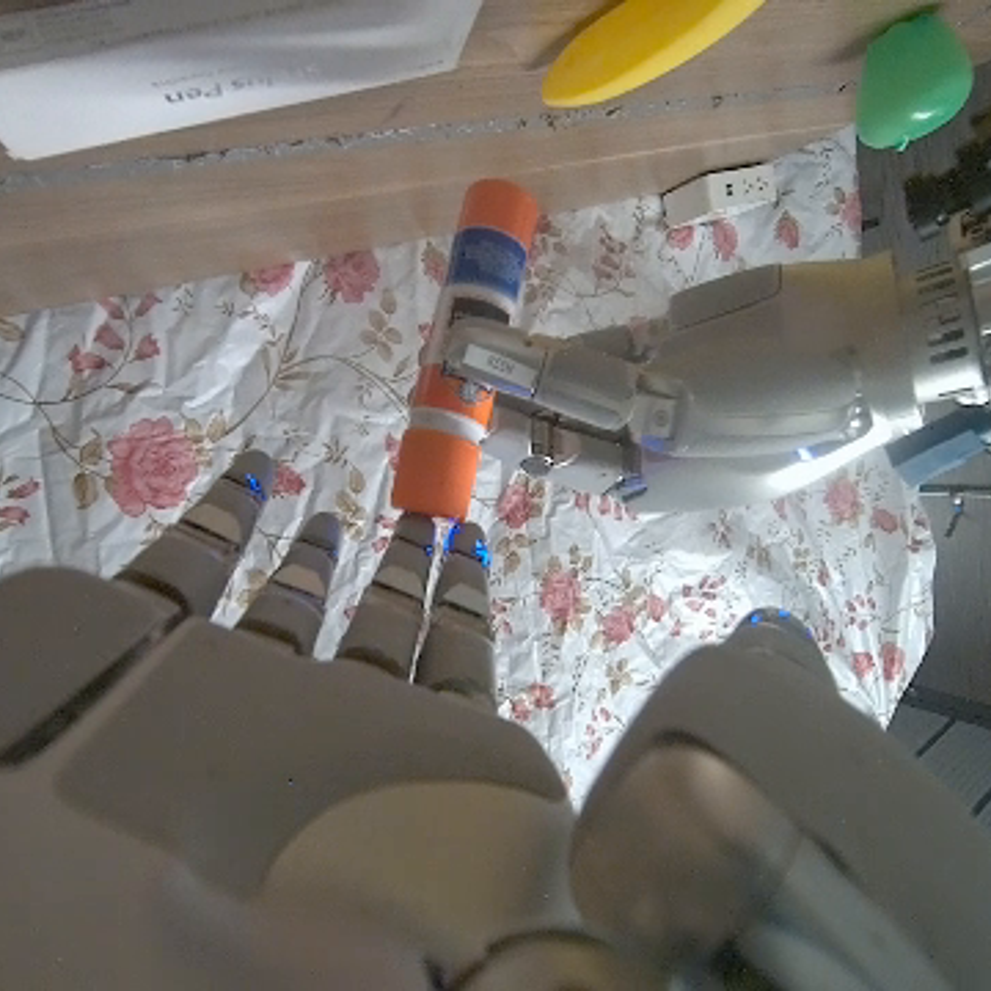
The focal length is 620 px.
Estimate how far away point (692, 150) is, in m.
0.626
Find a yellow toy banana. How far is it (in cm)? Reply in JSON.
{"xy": [651, 37], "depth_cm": 29.1}
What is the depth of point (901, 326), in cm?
21.4
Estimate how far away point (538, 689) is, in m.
0.742
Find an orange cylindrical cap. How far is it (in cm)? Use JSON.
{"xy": [496, 202], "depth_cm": 19.8}
